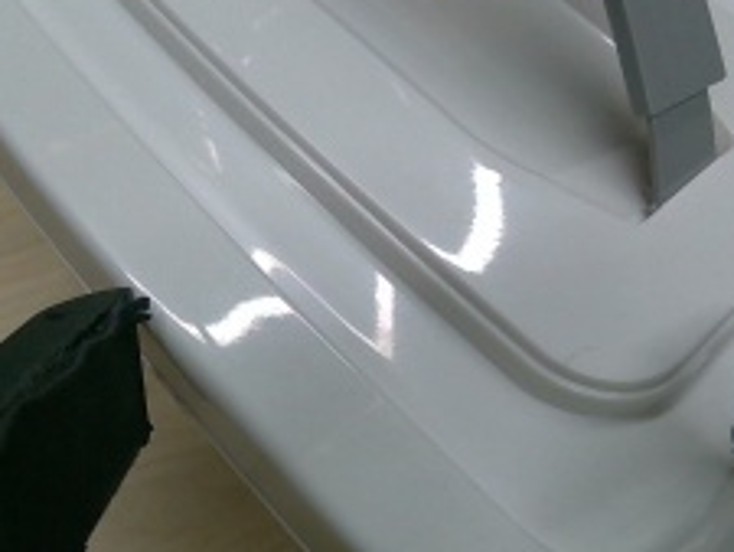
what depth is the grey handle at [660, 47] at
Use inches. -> 5.3 inches.
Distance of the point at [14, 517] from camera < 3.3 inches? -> Yes.
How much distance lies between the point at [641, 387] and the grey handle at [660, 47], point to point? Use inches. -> 2.6 inches.
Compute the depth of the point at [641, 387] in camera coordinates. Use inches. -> 4.4 inches.
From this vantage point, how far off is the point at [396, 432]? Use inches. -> 3.7 inches.
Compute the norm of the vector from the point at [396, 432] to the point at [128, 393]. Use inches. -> 1.4 inches.
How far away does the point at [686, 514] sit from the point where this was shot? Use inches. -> 3.8 inches.
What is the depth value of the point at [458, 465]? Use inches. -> 3.6 inches.
